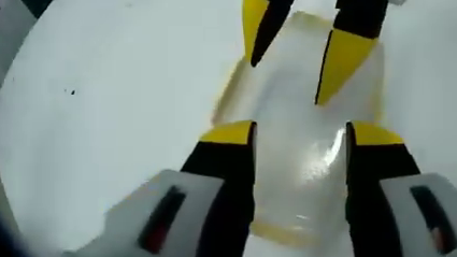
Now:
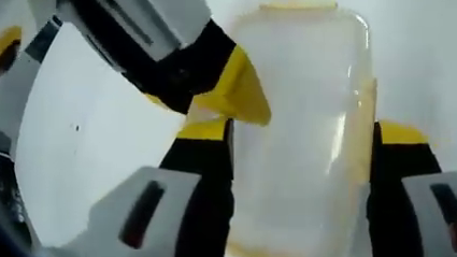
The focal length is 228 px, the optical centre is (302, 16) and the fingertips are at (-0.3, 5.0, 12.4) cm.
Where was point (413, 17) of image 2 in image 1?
[418, 46]
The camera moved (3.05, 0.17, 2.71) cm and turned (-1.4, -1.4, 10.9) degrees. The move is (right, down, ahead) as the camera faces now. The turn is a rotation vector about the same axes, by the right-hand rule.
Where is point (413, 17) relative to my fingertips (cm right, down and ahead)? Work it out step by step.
In image 1: (418, 46)
Lens distortion: too large to triangulate
Estimated depth ≈ 22.9 cm
Right of the camera ≈ 12.2 cm
Down from the camera ≈ 0.1 cm
From the fingertips = (right, down, depth) - fingertips = (12.2, 0.1, 22.9) - (-0.3, 5.0, 12.4) = (12.5, -4.9, 10.5) cm
Between the fingers? no
